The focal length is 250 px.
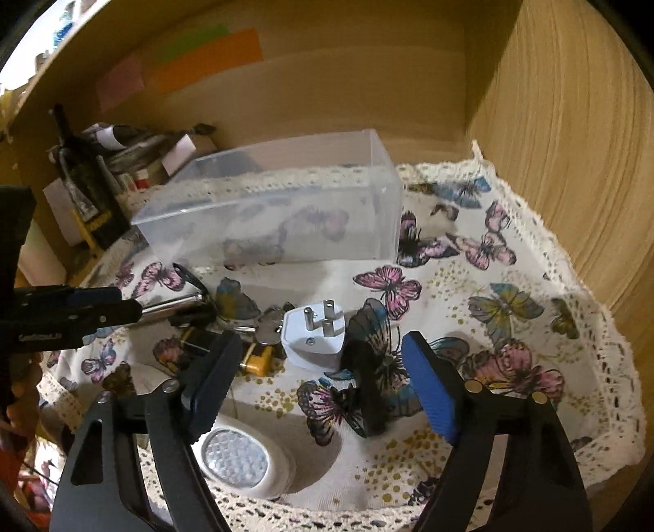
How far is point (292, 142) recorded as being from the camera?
0.29 meters

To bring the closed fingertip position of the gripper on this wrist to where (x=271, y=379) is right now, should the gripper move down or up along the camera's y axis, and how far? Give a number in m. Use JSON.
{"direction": "down", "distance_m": 0.034}

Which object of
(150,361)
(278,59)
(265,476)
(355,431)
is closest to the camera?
(265,476)

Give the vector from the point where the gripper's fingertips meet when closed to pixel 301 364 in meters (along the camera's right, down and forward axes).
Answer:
(-0.013, 0.022, 0.024)

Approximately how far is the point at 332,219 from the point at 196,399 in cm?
15.7

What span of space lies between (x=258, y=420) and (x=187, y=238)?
172 mm

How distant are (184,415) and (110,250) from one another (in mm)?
389

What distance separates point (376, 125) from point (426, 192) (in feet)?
0.48

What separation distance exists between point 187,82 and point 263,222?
0.35 meters

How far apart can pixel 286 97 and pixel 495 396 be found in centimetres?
42.2

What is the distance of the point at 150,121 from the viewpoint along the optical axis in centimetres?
33.8

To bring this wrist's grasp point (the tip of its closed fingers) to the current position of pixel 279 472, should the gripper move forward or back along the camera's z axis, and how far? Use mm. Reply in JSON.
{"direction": "back", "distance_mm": 39}

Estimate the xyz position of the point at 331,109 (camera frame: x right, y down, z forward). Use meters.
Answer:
(0.016, -0.250, 0.334)

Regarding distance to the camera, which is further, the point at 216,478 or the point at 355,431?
the point at 355,431

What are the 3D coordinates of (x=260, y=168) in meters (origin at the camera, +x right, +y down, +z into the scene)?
(-0.085, -0.145, 0.330)

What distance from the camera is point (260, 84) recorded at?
307 millimetres

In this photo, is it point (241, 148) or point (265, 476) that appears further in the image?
point (241, 148)

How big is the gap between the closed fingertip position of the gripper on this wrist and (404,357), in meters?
0.04

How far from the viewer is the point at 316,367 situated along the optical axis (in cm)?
15.0

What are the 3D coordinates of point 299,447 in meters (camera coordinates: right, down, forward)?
(-0.012, 0.100, 0.120)

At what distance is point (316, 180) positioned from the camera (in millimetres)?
338

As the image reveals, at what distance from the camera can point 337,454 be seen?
114 millimetres

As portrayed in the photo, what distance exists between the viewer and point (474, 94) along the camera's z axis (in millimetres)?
248

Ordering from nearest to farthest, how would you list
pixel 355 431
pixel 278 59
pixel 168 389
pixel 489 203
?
pixel 168 389 → pixel 355 431 → pixel 489 203 → pixel 278 59

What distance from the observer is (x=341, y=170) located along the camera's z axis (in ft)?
1.10

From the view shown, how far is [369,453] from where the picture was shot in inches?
4.36

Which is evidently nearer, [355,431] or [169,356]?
[355,431]
